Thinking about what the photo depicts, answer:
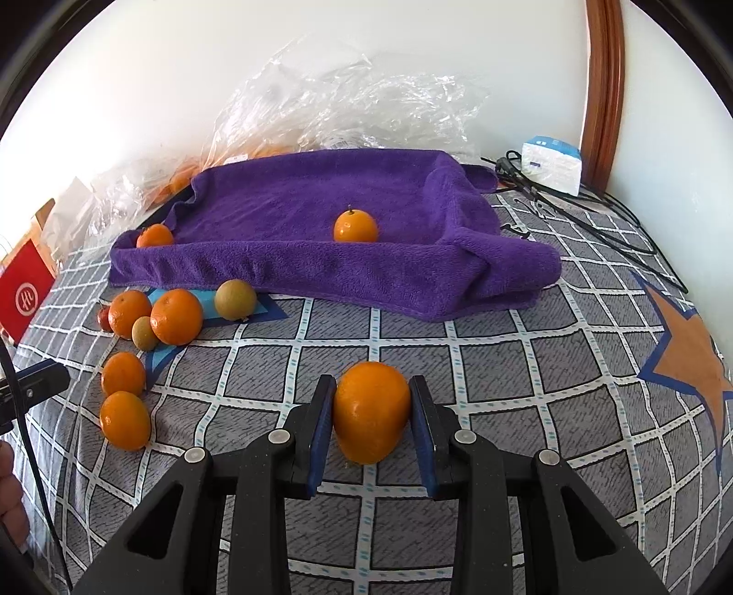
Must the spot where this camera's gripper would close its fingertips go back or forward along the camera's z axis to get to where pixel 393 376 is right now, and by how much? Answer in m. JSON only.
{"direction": "back", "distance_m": 0.024}

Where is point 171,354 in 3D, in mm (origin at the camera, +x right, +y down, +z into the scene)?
(-135, 29, 153)

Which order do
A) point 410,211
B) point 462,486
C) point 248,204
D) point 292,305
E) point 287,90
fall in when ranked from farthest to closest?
point 287,90 > point 248,204 > point 410,211 > point 292,305 > point 462,486

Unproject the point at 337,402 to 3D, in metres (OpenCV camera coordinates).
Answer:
(-0.013, 0.034, 0.101)

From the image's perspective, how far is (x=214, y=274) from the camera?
18.1cm

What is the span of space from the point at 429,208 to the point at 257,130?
1.089 feet

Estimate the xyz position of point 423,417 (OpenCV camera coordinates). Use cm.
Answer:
(1.7, 3.5, 8.8)

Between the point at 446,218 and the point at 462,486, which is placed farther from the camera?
the point at 446,218

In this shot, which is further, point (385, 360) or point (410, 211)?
point (410, 211)

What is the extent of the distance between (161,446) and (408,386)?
0.446 feet

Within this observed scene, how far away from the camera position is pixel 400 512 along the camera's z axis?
92 millimetres

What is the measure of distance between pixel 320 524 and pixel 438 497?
5.7 cm

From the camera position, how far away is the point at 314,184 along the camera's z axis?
0.30m

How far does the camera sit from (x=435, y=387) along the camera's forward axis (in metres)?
0.13

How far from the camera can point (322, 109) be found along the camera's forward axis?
352 millimetres

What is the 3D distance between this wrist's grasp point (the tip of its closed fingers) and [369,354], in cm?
2.2

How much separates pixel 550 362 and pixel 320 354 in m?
0.13

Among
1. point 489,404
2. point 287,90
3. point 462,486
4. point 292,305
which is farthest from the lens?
point 287,90

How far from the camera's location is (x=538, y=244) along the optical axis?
0.14 m

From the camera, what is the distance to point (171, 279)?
190 millimetres

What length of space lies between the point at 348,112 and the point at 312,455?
1.410 ft

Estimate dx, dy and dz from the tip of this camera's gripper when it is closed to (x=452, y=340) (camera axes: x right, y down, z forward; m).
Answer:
(0.042, -0.021, 0.020)

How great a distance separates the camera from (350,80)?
32.6 cm

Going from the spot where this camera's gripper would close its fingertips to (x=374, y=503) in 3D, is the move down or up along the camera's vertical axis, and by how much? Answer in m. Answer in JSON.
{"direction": "down", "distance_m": 0.042}

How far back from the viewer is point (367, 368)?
0.11 meters

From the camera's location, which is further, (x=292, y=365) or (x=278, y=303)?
(x=278, y=303)

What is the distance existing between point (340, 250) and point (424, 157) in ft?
0.66
